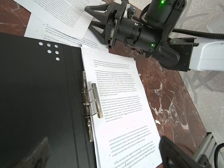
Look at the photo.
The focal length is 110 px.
How big is the gap between the gripper tips and the metal clip located at <96, 100>?
Answer:
13.3cm
How big is the gap between the gripper tips and the folder located at <6, 83>?
Answer:
17.4cm
